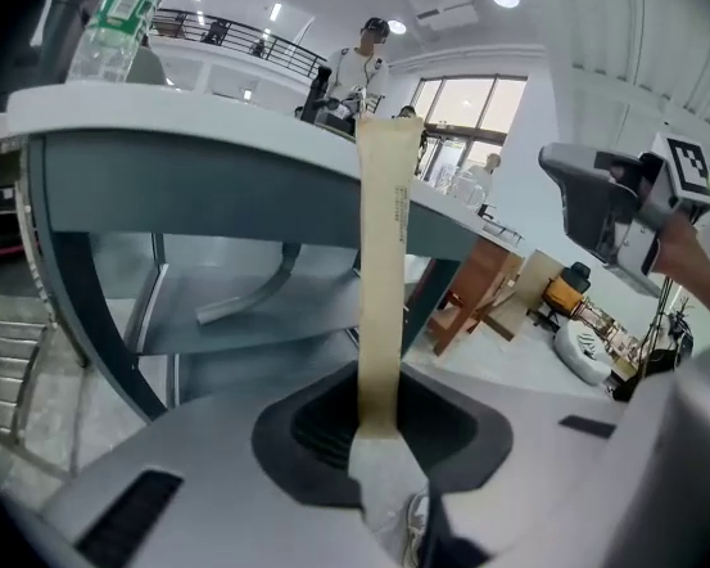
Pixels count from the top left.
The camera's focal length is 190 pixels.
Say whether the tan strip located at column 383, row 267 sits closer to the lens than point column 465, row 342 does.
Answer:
yes
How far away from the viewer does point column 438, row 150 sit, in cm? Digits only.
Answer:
403.9
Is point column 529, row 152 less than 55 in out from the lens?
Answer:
no
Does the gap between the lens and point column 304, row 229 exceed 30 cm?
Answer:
no
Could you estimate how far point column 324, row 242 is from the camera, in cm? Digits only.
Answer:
21.3
